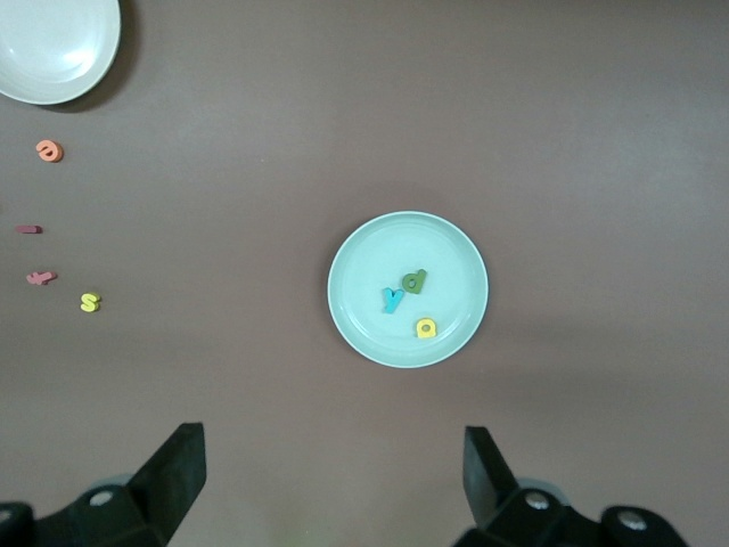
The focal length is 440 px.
### how much further forward from the fingertips to the green plate @ (354, 244)
(Unit: cm) Round it.
39 cm

